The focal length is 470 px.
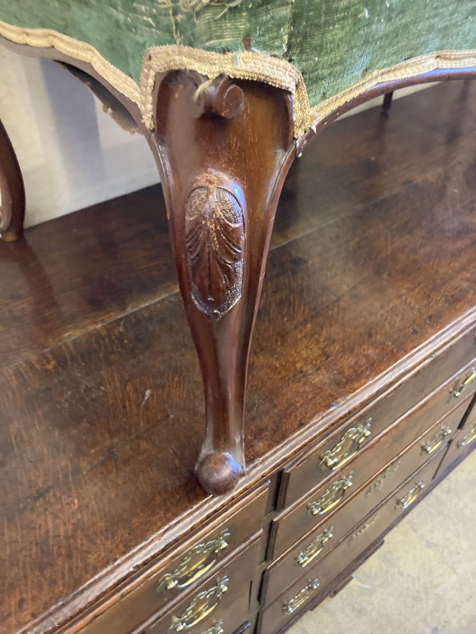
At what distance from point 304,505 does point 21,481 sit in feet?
1.14

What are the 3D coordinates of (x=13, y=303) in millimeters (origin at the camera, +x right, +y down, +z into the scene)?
(-312, -19, 658)

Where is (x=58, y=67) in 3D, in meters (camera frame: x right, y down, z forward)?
(-0.27, -0.37, 0.70)

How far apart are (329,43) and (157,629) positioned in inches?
22.4

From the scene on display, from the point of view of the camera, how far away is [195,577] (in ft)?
1.63

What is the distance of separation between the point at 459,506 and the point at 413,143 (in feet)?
2.70

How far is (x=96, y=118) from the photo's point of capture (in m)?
0.78

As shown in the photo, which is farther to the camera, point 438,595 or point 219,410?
point 438,595

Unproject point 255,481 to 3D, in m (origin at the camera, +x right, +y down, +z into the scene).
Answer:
(0.02, 0.16, 0.47)

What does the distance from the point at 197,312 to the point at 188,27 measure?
18 cm

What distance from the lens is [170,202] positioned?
33cm

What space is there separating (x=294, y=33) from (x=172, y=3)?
7cm

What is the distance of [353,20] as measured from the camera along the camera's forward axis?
12.5 inches

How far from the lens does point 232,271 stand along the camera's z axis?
32cm

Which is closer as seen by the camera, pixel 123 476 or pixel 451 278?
pixel 123 476

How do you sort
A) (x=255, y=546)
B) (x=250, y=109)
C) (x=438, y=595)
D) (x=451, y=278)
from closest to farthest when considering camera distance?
(x=250, y=109)
(x=255, y=546)
(x=451, y=278)
(x=438, y=595)

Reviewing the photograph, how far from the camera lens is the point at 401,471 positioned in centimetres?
85

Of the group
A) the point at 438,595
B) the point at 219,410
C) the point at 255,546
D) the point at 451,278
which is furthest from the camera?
the point at 438,595

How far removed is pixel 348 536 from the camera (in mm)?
841

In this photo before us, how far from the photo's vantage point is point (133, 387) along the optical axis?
549 millimetres

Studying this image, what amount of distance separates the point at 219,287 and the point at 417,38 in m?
0.27

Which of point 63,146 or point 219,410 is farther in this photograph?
point 63,146

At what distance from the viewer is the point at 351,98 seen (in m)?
0.38
